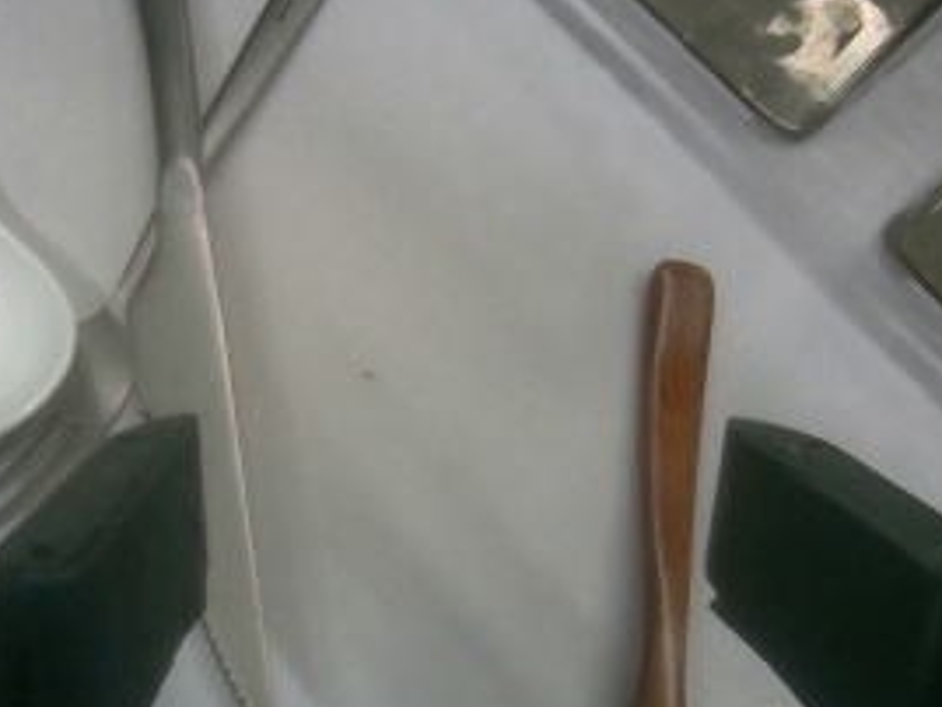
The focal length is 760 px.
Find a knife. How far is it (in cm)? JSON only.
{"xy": [173, 316], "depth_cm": 16.6}
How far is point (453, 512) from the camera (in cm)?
17.5
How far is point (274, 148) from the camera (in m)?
0.197
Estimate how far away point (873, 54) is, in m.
0.220
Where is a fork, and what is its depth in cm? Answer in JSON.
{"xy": [5, 474], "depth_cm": 16.1}
